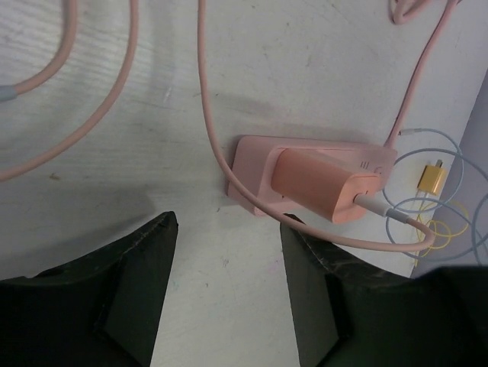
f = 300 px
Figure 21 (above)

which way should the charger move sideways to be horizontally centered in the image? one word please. left
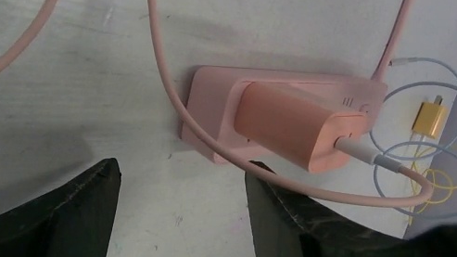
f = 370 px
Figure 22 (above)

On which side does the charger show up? right
